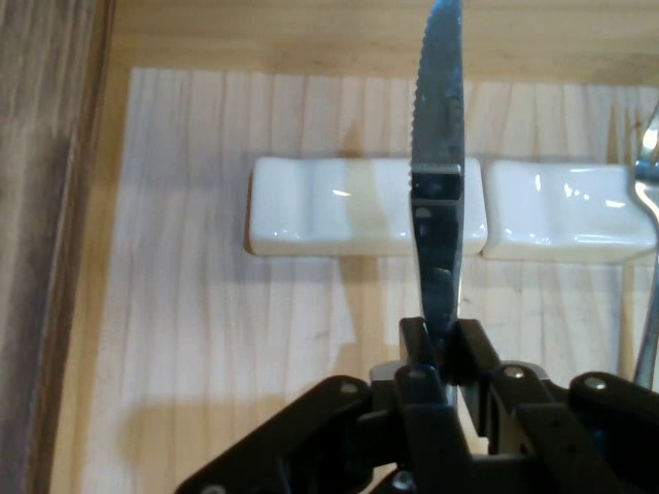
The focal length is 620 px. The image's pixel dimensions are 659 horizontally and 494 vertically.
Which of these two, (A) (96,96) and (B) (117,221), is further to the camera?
(B) (117,221)

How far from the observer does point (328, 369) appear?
27.6cm

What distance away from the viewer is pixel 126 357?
0.900 feet

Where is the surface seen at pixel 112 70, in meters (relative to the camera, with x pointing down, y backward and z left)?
(-0.087, -0.310, 0.107)

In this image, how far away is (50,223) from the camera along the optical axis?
0.179m

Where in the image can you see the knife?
(439,154)

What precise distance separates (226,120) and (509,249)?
148 millimetres

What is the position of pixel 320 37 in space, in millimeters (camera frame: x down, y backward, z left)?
(-95, -283, 4)

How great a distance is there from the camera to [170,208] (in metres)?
0.293

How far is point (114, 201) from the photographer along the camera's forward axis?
293 mm

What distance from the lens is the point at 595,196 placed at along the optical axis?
27.8 centimetres

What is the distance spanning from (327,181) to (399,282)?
5.7 centimetres

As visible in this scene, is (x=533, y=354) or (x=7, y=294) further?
(x=533, y=354)

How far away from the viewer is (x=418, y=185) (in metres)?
0.157

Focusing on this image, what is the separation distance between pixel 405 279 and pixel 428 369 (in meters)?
0.148

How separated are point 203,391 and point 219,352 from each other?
18 millimetres

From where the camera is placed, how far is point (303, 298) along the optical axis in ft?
0.932

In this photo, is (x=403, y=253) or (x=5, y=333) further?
(x=403, y=253)
